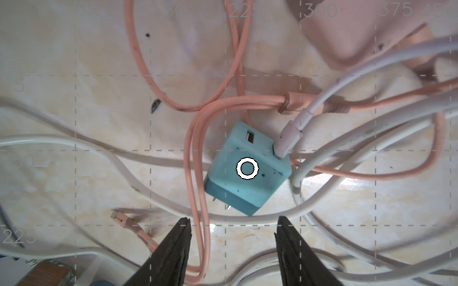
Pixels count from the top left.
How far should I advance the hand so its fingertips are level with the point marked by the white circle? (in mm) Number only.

10

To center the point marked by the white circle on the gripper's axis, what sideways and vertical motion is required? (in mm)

10 to the right and 33 up

